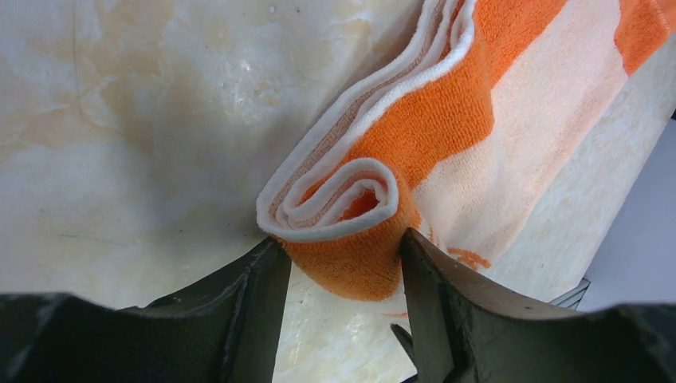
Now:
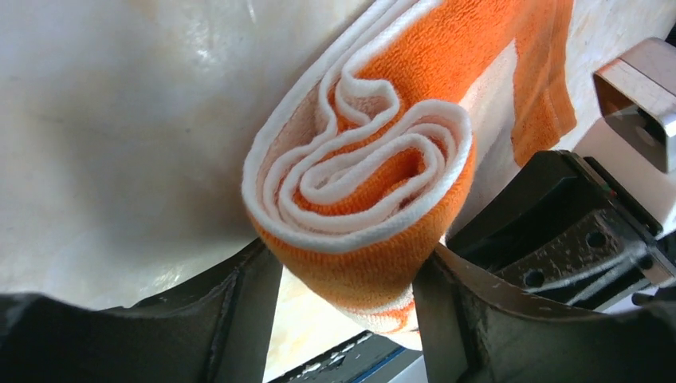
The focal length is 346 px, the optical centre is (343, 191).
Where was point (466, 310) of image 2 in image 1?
on the gripper
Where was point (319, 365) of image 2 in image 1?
out of view
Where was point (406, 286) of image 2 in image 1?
moved
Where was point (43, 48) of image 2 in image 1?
[61, 182]
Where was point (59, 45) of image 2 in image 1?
[73, 179]
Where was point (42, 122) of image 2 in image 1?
[58, 235]
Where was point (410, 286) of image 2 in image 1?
moved
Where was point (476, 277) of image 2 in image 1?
on the gripper
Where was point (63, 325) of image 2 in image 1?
on the gripper
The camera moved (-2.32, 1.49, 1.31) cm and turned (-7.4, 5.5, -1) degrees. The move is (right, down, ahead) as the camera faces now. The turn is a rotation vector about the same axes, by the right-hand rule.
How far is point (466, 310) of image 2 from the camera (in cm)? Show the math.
Same point in image 1: it moves with the camera, so can't triangulate
Depth ≈ 7.8 cm
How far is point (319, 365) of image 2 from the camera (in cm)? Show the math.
Same point in image 1: out of view, so can't triangulate
Depth ≈ 25.4 cm
